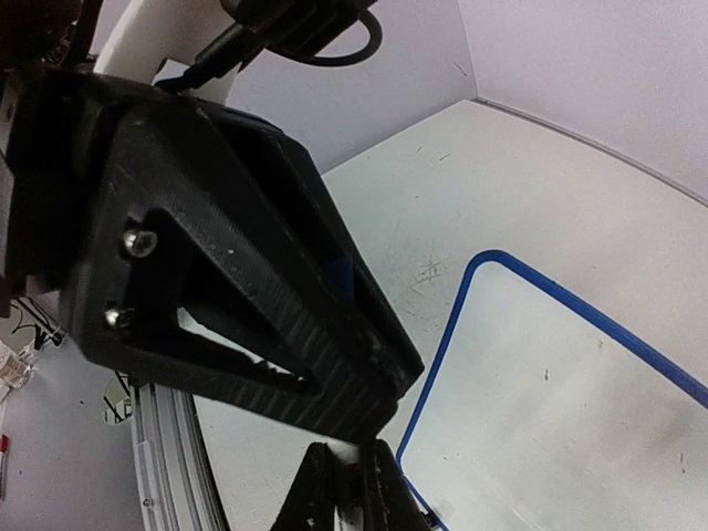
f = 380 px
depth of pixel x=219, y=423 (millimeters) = 408
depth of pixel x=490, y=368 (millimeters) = 201
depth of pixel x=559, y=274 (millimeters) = 388
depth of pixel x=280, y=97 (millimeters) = 631
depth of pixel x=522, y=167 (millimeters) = 537
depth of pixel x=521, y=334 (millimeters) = 181
